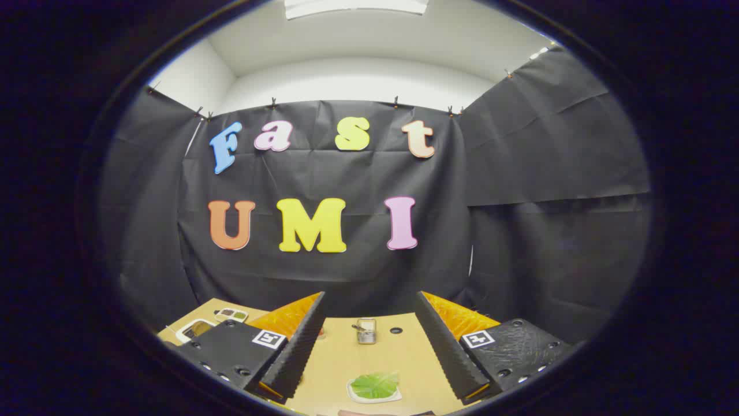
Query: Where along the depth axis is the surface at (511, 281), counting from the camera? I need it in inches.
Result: Approximately 24.8 in
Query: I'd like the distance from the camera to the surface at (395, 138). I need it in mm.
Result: Approximately 1008 mm
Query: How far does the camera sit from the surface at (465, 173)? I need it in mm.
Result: Approximately 997 mm
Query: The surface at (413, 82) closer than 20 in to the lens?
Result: No
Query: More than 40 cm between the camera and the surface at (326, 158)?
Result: Yes
